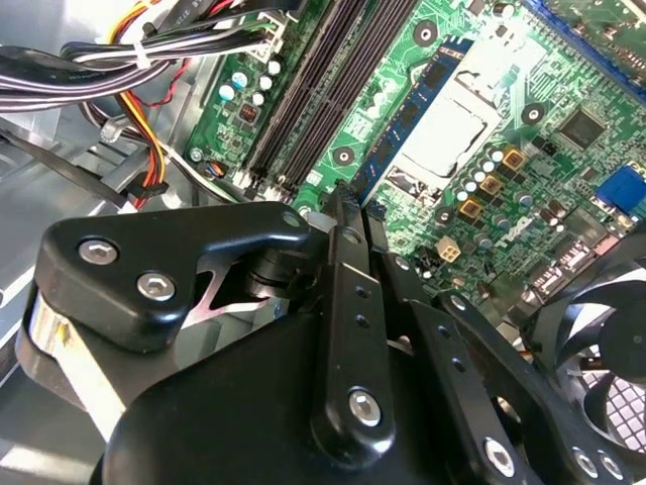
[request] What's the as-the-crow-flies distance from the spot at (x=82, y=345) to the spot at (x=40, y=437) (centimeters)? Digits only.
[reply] 15.6
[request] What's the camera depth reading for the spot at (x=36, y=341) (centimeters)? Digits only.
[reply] 7.7
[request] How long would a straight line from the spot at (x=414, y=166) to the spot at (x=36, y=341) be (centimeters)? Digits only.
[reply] 19.4
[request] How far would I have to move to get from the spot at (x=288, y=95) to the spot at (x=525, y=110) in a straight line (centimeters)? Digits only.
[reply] 12.7
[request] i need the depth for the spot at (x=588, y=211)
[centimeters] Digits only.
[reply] 24.5
